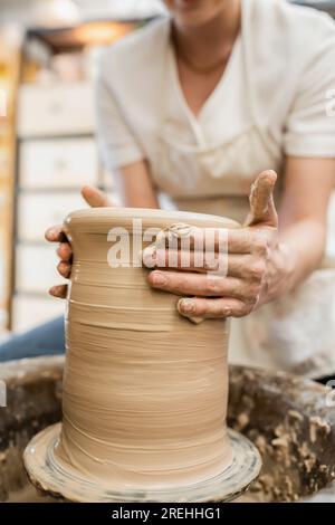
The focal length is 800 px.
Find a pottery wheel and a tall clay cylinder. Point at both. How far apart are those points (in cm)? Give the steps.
Pottery wheel: at (95, 493), depth ≈ 77.8 cm
Tall clay cylinder: at (137, 364), depth ≈ 79.4 cm
Difference in the image plane ≈ 12.9 cm
Depth difference = 79.4 − 77.8 = 1.6 cm
Distance = √(difference in the image plane² + depth difference²) = √(12.9² + 1.6²) = 13.0 cm
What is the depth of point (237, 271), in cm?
80.8
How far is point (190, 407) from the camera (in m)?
0.811
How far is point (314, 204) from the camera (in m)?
1.081
